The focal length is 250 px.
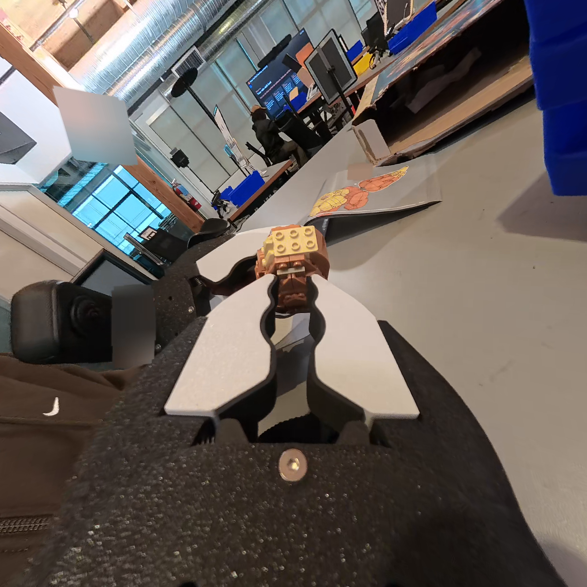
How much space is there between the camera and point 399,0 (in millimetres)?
2072

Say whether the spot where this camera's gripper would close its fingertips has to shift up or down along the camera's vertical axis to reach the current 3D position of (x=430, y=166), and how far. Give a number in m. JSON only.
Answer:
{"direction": "up", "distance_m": 0.145}

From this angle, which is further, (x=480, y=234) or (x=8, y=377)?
(x=8, y=377)

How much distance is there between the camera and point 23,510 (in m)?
0.161

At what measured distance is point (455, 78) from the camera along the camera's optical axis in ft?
1.380

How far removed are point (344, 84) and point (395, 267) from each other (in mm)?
2110

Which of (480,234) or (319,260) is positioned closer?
(319,260)

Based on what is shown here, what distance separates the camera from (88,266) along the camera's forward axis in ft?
2.363

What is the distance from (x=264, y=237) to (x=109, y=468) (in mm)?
155

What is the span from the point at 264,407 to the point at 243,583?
1.54 inches

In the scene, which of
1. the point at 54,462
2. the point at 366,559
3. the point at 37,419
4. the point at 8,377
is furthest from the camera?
the point at 8,377

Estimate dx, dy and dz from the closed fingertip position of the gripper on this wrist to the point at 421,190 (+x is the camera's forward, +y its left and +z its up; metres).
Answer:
(0.127, -0.141, 0.105)

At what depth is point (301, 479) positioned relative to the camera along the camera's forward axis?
0.049 meters

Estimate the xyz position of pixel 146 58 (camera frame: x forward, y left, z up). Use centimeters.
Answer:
(389.8, 233.0, 371.4)

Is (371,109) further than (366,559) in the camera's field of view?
Yes

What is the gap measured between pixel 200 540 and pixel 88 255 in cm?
411.6

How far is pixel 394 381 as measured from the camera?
0.072 m

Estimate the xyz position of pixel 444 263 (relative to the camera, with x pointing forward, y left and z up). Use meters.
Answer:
(0.194, -0.119, 0.023)

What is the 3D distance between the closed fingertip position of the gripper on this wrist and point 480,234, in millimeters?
157

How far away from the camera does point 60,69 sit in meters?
3.063

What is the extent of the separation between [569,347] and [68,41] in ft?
19.469

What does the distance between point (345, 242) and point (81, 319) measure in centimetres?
26.7

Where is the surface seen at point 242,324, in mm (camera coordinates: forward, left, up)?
(91, 19, -12)

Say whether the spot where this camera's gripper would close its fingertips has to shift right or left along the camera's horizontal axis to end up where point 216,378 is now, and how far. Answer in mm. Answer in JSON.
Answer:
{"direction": "left", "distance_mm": 22}

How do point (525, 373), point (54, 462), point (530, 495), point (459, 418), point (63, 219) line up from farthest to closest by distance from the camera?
point (63, 219), point (54, 462), point (525, 373), point (530, 495), point (459, 418)

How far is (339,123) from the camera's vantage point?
2008 millimetres

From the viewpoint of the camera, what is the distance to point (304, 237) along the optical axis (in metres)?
0.136
